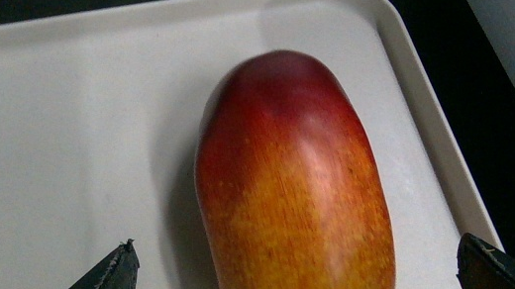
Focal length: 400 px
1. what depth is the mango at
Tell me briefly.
Approximately 10.9 cm.
